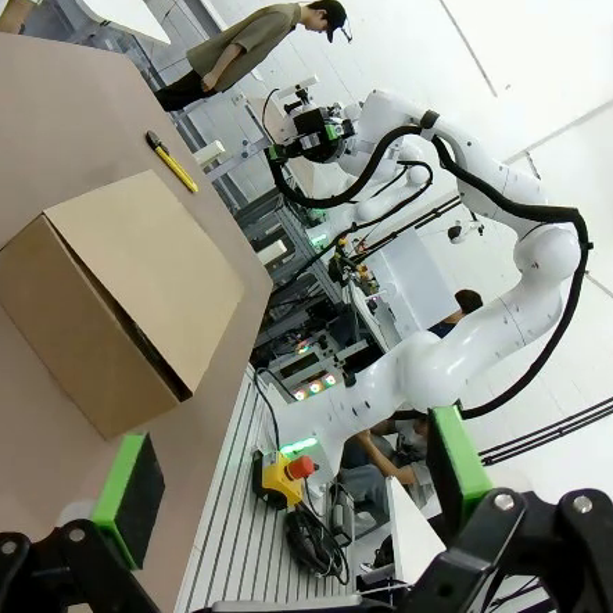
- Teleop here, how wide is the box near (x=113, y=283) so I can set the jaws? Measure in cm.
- 18.3 cm
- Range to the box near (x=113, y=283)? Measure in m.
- 0.371 m
